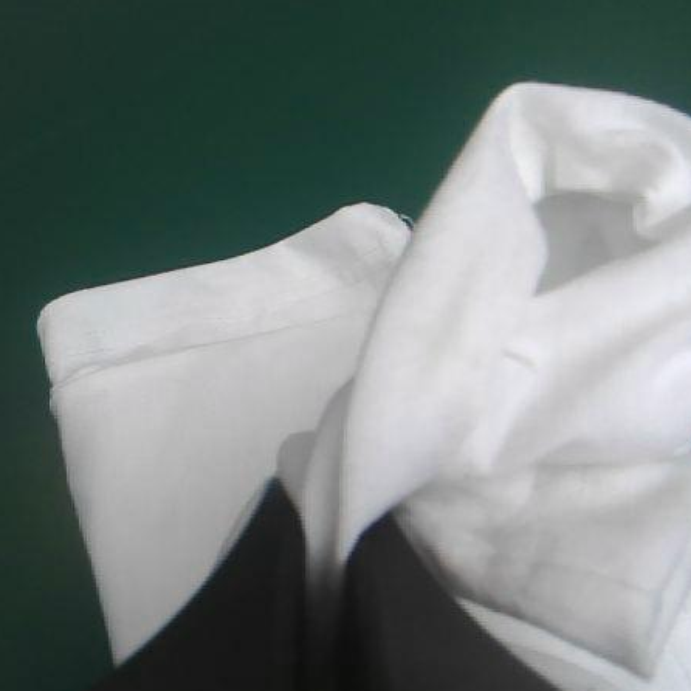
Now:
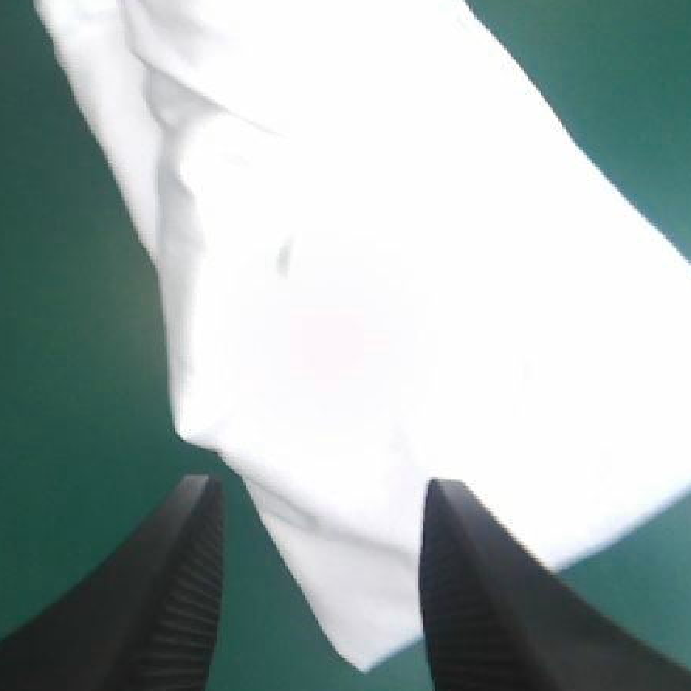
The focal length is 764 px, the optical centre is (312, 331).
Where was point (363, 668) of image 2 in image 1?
out of view
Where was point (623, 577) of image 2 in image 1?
out of view
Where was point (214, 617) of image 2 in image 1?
on the gripper
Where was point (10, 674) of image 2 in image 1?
on the gripper
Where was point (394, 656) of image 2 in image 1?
out of view
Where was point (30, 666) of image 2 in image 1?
on the gripper
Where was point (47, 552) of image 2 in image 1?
out of view
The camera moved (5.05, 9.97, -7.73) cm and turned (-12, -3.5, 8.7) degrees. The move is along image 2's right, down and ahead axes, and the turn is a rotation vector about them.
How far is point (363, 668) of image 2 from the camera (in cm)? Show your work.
In image 1: out of view, so can't triangulate
Depth by eye: about 25.7 cm
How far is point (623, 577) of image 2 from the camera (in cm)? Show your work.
In image 1: out of view, so can't triangulate
Depth by eye: about 24.3 cm
